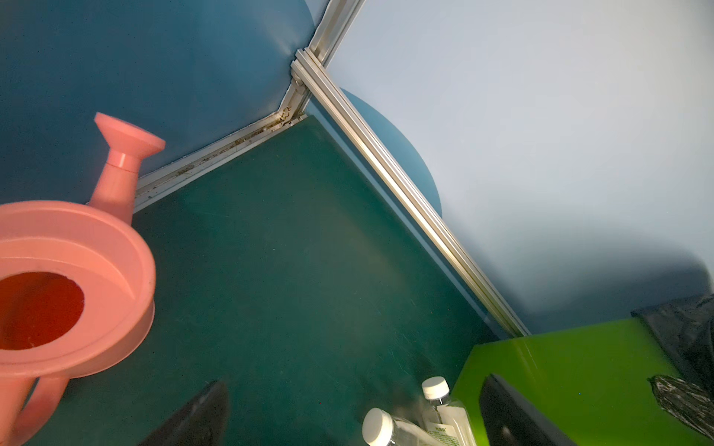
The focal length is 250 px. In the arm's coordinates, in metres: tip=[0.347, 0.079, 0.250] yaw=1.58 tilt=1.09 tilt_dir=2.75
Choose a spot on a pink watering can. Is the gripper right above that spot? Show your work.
Pink watering can: pixel (70, 285)
Where the gripper would land: (215, 389)
Offset right in the image ≈ -0.113 m
Offset up in the image ≈ 0.052 m
Image right, in the arm's axes = (cos(yaw), sin(yaw)) = (cos(1.58), sin(1.58)) = (-0.009, 1.000)
Image up, in the arm's axes = (-sin(yaw), cos(yaw)) = (-1.000, -0.009)
Move = offset right × image right + offset up × image up = -0.113 × (-0.009, 1.000) + 0.052 × (-1.000, -0.009) = (-0.051, -0.113) m
Goal = tip + move = (0.347, 0.079) + (-0.051, -0.113) = (0.296, -0.034) m
Distance to move = √((-0.051)² + (-0.113)²) = 0.124 m
Lined up (within 0.02 m)? 0.124 ≥ 0.02, so no
